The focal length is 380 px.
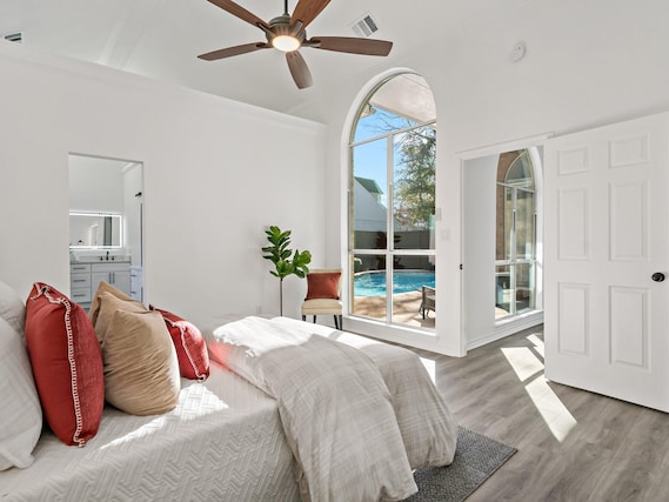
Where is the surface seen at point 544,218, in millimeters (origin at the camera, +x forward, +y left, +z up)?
(3235, -1798, 282)

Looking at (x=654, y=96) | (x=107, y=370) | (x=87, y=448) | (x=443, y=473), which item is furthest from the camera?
(x=654, y=96)

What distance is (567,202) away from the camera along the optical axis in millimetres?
3059

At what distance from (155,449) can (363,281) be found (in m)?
4.16

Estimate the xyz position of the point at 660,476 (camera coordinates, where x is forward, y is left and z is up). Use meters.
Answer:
(1.84, -1.59, -1.10)

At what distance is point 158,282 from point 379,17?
11.9 ft

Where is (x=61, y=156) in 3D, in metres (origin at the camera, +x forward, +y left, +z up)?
(3.53, 2.47, 0.86)

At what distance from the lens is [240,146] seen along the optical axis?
4688 mm

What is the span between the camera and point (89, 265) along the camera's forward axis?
18.4ft

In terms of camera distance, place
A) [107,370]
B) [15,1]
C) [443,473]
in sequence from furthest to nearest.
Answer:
[15,1]
[443,473]
[107,370]

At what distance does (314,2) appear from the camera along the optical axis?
2.31 metres

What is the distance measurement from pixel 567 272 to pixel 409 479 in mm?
2357

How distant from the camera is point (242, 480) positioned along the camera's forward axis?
4.33ft

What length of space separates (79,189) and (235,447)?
231 inches

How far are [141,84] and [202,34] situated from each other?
1.04 meters

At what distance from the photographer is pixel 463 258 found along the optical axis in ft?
13.2

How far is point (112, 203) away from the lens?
601 cm

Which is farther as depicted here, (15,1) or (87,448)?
(15,1)

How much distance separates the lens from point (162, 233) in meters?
4.09

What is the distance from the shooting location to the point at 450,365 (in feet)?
11.9

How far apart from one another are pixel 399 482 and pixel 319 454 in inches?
14.7

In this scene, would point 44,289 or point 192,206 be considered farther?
point 192,206

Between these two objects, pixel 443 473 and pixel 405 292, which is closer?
pixel 443 473
